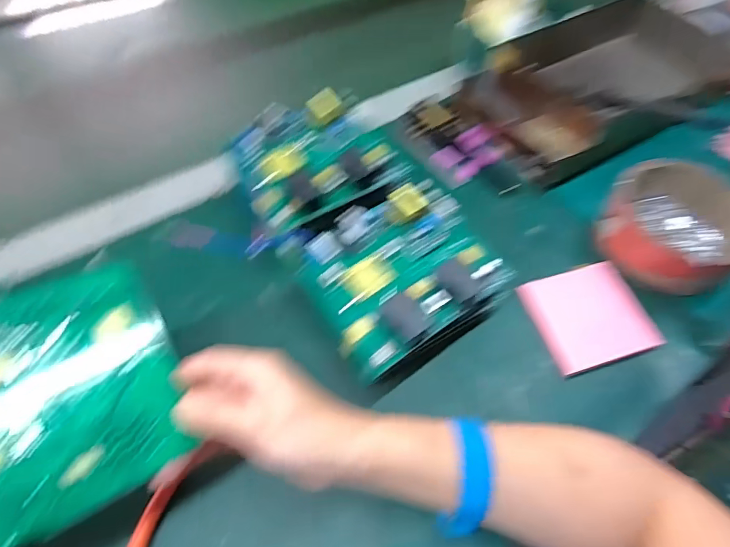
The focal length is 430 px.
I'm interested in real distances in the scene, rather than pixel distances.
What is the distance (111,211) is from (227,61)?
1.253ft

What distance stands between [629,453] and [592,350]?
0.11 metres

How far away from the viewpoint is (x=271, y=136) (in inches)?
15.82

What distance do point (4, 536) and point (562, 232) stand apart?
0.45 metres

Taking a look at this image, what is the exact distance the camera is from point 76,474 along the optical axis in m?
0.23

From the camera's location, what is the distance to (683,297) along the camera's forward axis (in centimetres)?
37.3

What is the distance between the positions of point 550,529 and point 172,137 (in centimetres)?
72.8

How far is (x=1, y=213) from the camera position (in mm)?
653

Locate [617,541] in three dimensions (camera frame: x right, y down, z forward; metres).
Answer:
(0.144, 0.152, 0.234)

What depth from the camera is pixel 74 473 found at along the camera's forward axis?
225 millimetres

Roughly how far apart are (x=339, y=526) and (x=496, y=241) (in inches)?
10.90

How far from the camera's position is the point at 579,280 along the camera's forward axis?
36.6 cm

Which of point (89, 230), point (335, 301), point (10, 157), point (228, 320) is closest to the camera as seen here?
point (335, 301)

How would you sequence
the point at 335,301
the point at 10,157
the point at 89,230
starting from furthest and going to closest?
the point at 10,157 → the point at 89,230 → the point at 335,301

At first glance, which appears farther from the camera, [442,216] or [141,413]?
[442,216]

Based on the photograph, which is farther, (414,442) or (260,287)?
(260,287)

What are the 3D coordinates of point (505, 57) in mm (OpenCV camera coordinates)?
(156, -237, 464)

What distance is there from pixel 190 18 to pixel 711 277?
2.454 feet

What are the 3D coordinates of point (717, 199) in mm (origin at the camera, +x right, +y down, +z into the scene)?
(341, -71, 390)

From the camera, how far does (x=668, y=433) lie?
105.0 cm

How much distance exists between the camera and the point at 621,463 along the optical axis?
0.24 meters

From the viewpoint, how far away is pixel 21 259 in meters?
0.41

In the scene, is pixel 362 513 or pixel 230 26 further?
pixel 230 26
